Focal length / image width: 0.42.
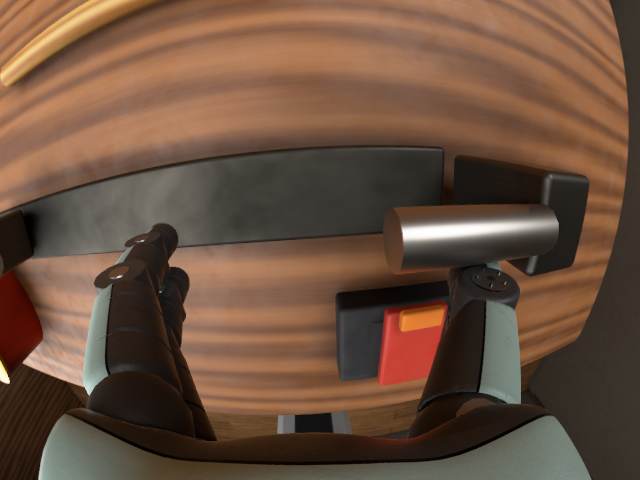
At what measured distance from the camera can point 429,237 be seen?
0.288 ft

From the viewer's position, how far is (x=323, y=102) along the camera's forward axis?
0.196 m

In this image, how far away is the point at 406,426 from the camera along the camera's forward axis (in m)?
1.692

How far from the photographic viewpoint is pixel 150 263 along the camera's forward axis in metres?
0.098

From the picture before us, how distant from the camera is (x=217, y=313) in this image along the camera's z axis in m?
0.259

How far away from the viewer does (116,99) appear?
17.5 cm

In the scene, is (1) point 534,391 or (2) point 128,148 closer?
(2) point 128,148

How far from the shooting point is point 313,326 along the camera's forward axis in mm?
271

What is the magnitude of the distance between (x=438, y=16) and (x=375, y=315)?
0.938ft

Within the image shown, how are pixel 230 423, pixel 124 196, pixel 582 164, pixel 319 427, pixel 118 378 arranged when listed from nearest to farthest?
pixel 118 378
pixel 124 196
pixel 582 164
pixel 319 427
pixel 230 423

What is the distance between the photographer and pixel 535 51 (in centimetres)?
17.4

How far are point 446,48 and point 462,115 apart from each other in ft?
0.216

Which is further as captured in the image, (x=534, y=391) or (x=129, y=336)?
(x=534, y=391)

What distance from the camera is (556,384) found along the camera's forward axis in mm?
1367

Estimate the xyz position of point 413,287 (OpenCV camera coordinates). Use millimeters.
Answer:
(93, 47, 251)

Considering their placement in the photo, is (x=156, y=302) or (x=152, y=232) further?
(x=152, y=232)

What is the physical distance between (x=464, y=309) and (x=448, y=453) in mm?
60

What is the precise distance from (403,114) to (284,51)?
0.369 ft

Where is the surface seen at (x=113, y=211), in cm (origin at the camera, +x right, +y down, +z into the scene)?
(-18.0, -2.5, 18.4)

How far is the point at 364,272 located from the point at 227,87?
207 mm

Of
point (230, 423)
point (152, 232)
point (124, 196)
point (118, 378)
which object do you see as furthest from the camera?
point (230, 423)

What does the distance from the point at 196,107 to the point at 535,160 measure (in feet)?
1.134

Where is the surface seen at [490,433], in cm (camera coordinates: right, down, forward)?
(2.6, 3.0, 2.7)
